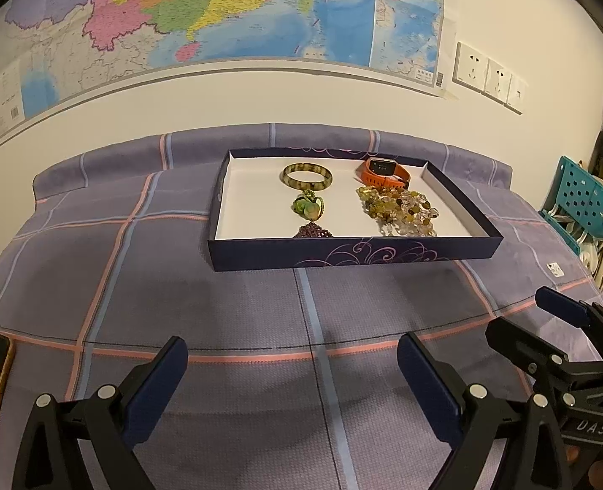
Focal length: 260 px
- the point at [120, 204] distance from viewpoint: 25.7 cm.
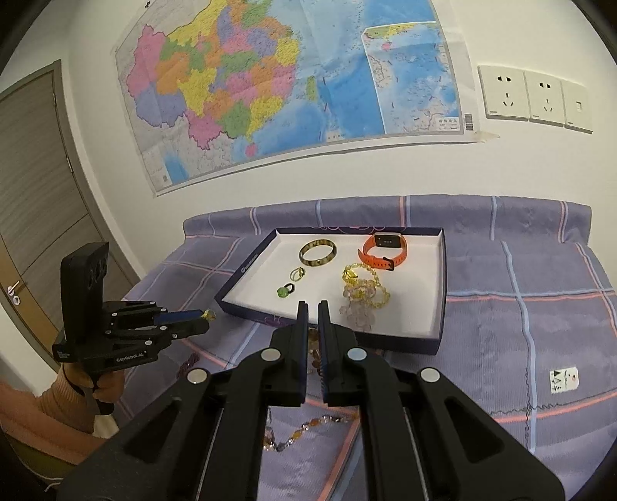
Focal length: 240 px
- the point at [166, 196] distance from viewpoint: 70.1 cm.
